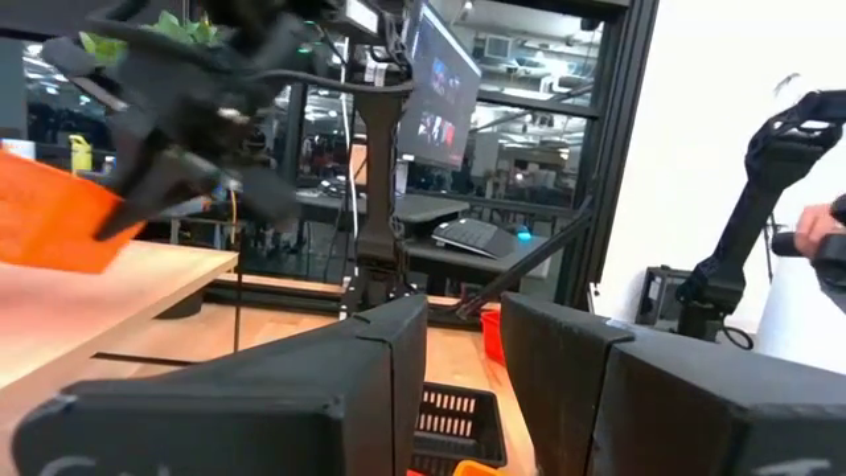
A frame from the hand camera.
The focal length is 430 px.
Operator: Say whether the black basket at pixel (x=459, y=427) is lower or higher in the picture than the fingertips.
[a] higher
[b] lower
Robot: [b] lower
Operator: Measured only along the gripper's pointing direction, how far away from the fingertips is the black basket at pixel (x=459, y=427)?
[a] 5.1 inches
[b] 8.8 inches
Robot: [b] 8.8 inches
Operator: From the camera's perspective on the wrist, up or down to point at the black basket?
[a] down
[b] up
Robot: [a] down
